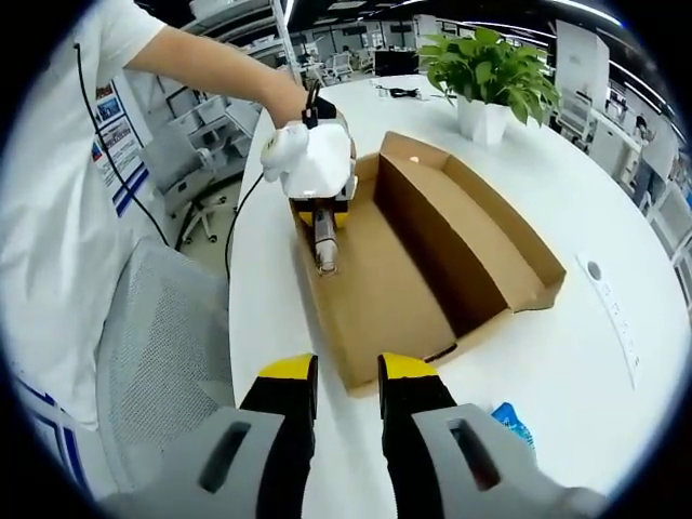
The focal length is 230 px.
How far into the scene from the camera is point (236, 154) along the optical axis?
211.2cm

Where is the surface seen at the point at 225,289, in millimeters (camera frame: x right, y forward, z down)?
(-205, 343, 57)

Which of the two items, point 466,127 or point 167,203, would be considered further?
point 167,203

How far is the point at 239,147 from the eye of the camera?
6.515 feet

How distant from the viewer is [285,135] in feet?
0.54

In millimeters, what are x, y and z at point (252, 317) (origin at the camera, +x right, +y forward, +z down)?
(-135, 299, 89)

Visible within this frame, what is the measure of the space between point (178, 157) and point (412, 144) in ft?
7.00

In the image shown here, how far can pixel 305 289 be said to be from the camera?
0.31 metres

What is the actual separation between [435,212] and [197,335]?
0.35 meters

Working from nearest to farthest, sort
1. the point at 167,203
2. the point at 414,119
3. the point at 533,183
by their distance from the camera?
the point at 533,183
the point at 414,119
the point at 167,203

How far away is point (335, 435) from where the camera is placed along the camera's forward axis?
19.0cm

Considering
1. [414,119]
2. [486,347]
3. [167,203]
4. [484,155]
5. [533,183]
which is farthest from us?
[167,203]

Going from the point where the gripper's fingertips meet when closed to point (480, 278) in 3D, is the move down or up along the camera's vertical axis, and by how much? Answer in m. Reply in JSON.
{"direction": "up", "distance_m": 0.033}

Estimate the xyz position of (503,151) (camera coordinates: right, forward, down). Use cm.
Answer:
(41.3, 45.3, -27.4)

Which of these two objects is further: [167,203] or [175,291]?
[167,203]

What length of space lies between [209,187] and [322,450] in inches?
108.41

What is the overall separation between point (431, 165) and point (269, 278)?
1.127 ft

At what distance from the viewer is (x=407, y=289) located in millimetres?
280

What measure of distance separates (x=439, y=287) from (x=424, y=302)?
0.03m

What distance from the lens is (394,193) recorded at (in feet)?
1.09

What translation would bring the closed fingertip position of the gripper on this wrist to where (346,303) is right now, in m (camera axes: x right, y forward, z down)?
(-0.012, 0.154, 0.005)

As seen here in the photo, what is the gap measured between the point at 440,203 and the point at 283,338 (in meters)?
0.26

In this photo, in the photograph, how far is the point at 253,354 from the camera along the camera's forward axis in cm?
26.4

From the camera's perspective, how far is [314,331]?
27.3cm

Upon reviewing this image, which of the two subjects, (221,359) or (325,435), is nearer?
(325,435)

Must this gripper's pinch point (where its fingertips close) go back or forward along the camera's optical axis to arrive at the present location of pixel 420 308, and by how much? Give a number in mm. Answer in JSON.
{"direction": "forward", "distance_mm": 133}

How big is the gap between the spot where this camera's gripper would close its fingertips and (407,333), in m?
0.14
